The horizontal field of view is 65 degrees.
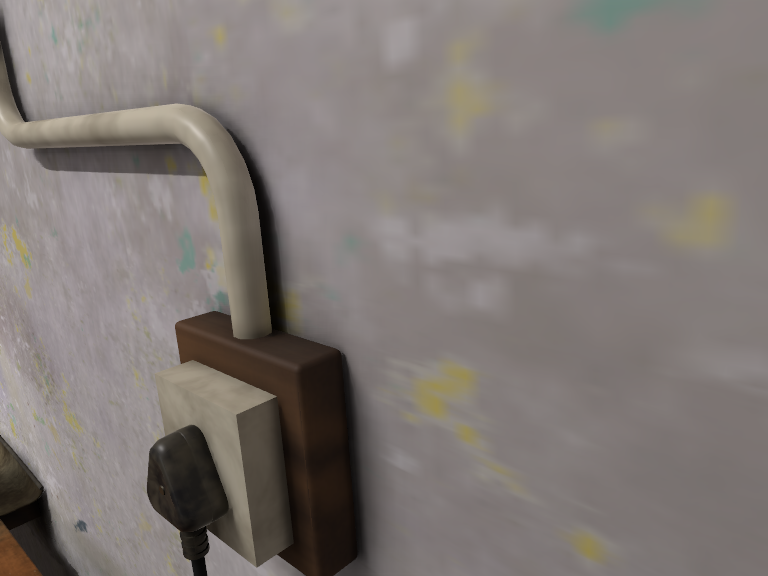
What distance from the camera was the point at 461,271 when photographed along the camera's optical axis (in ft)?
0.66

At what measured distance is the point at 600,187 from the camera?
0.16 m

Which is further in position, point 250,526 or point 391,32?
point 250,526

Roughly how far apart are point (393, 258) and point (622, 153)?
0.09 m

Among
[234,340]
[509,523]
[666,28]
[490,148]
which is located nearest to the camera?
[666,28]

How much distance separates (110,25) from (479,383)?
27.9 cm

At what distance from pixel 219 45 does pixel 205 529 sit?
0.704 feet

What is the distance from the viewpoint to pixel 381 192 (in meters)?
0.22

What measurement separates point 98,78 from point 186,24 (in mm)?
106

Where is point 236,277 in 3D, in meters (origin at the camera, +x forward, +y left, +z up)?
(0.263, 0.064, 0.005)

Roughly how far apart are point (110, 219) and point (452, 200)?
0.901 feet

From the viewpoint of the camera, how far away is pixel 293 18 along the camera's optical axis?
0.23 metres

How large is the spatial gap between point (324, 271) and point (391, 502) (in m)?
0.10

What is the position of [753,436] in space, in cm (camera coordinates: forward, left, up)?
(15.0, -9.2, -3.7)

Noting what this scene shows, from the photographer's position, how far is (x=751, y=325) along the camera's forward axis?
0.14 meters

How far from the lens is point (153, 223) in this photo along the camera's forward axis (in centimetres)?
34.6

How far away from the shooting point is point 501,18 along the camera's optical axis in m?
0.17

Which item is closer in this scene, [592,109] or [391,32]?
[592,109]

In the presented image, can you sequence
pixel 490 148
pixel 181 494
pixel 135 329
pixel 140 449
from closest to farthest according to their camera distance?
pixel 490 148
pixel 181 494
pixel 135 329
pixel 140 449

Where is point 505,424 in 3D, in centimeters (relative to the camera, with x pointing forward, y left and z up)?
(20.3, -4.1, -4.6)

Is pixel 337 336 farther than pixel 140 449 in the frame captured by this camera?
No

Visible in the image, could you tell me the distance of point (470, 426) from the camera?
0.702 ft

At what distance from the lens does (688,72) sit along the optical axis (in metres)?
0.14
